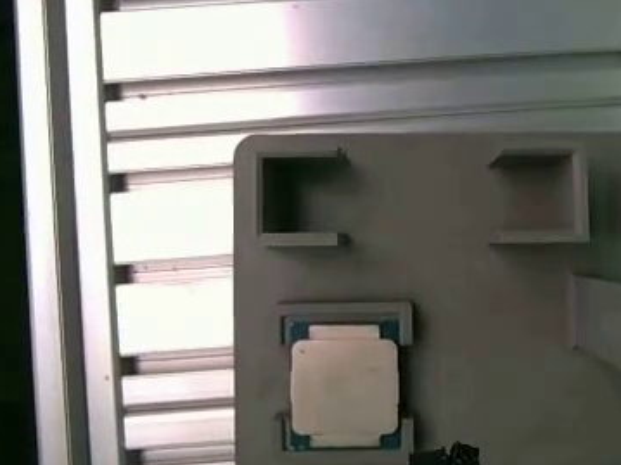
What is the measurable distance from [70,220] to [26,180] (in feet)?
0.08

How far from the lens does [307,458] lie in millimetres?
284

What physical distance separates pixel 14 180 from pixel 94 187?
966 mm

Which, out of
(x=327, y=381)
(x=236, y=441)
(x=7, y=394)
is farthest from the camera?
(x=7, y=394)

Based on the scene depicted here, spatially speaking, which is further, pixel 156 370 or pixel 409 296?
pixel 156 370

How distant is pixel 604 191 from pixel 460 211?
63 millimetres

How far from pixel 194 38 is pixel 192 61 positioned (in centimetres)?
1.0

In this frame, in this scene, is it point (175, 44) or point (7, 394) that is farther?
point (7, 394)

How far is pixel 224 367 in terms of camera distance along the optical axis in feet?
1.01

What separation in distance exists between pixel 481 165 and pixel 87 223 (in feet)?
0.57

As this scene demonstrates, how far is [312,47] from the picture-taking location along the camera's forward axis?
302 millimetres

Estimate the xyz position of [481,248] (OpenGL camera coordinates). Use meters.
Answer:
(0.073, -0.007, -0.287)

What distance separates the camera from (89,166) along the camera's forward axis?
31.4cm

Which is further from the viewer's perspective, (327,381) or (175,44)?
(175,44)

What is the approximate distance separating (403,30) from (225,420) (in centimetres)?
18.7

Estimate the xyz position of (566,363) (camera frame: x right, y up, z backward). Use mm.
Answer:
(109, -56, -283)

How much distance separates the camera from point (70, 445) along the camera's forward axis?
0.32 m

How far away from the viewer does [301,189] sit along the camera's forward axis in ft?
0.97

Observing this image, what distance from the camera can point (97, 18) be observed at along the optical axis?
0.31m

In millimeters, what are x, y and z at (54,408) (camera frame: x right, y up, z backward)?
(-109, -76, -314)

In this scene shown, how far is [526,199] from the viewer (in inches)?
11.19

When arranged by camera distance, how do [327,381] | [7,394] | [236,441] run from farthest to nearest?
[7,394] > [236,441] > [327,381]

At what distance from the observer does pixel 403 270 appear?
11.45 inches
